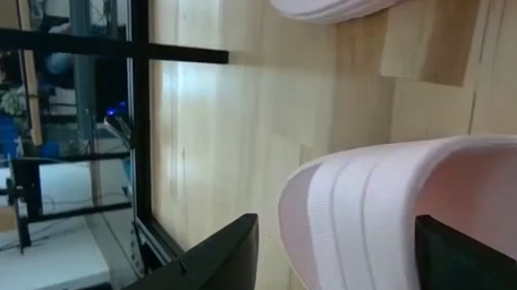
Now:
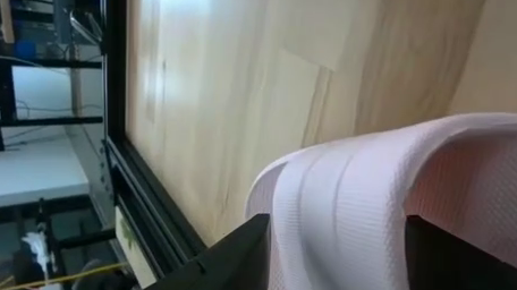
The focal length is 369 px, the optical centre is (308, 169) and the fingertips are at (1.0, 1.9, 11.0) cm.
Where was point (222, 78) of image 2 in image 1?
[230, 158]
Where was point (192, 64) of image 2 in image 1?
[205, 148]
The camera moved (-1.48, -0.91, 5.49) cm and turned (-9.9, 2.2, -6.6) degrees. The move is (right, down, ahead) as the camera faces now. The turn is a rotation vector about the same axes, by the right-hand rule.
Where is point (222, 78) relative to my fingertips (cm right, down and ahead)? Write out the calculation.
Same point in image 1: (230, 158)
Lens distortion: small
Without the rotation = (230, 158) rotated by (9.9, -2.2, 6.6) degrees = (219, 83)
Parallax in y = 83 - 78 = 5 px, too small to triangulate
Depth ~ 23.8 cm
Right of the camera = (x - centre x) * depth / focal length = (222 - 308) * 23.8 / 369 = -5.5 cm
Down from the camera = (y - centre y) * depth / focal length = (78 - 169) * 23.8 / 369 = -5.9 cm
From the fingertips = (right, down, depth) - fingertips = (-5.5, -5.9, 23.8) - (1.0, 1.9, 11.0) = (-6.5, -7.8, 12.8) cm
Between the fingers? no
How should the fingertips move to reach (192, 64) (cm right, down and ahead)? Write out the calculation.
Same point in image 1: (205, 148)
Lens distortion: small
Without the rotation = (205, 148) rotated by (9.9, -2.2, 6.6) degrees = (193, 69)
Parallax in y = 69 - 64 = 5 px, too small to triangulate
Depth ~ 26.9 cm
Right of the camera ~ -8.6 cm
Down from the camera ~ -7.8 cm
From the fingertips = (right, down, depth) - fingertips = (-8.6, -7.8, 26.9) - (1.0, 1.9, 11.0) = (-9.6, -9.7, 15.9) cm
Between the fingers? no
